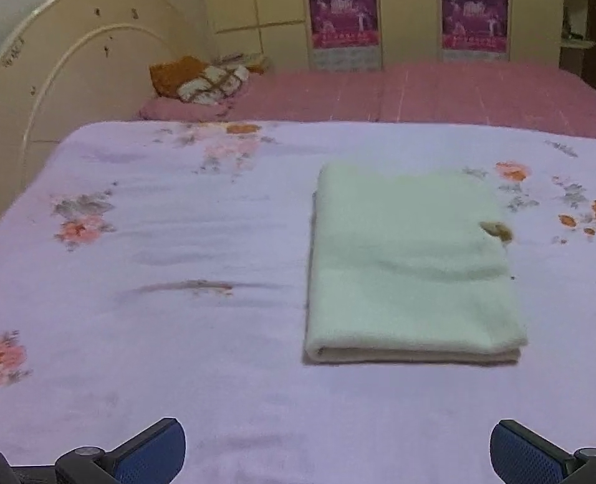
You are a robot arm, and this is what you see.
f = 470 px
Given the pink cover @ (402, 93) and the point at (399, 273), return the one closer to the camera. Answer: Going with the point at (399, 273).
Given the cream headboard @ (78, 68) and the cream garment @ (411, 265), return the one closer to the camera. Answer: Going with the cream garment.
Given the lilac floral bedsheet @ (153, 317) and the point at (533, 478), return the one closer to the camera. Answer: Going with the point at (533, 478).
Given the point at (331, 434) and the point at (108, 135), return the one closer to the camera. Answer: Going with the point at (331, 434).
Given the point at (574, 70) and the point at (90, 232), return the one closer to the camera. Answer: Going with the point at (90, 232).
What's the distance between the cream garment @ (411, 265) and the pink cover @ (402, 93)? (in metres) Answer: Around 1.480 m.
